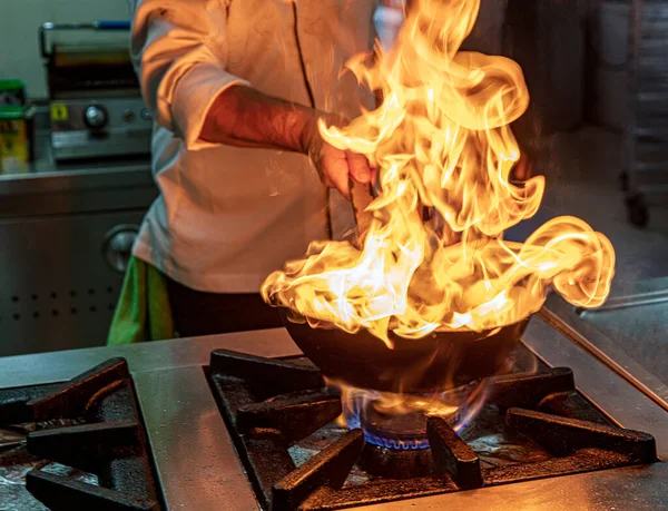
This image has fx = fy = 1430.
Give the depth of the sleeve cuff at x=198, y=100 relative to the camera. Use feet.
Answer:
7.0 feet.
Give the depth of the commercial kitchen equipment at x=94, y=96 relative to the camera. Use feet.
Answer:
10.8 feet.
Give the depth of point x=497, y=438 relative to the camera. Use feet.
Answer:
6.0 feet.
